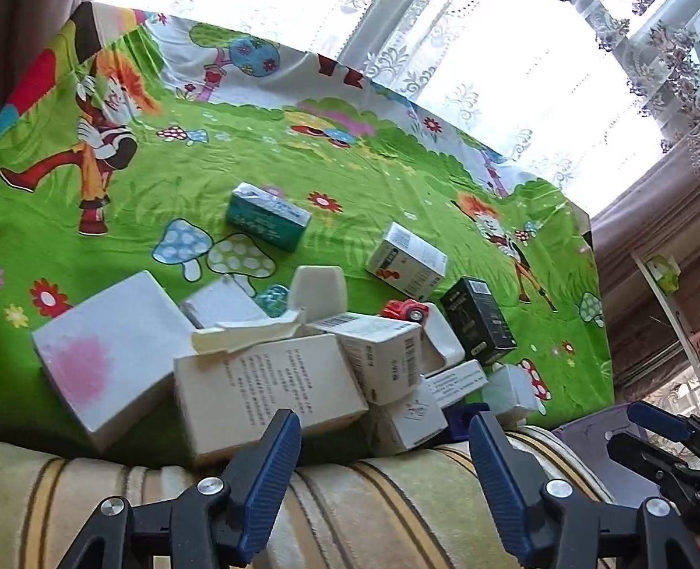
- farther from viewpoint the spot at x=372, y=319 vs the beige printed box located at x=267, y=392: the spot at x=372, y=319
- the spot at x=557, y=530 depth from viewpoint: 5 cm
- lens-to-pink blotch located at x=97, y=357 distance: 15 cm
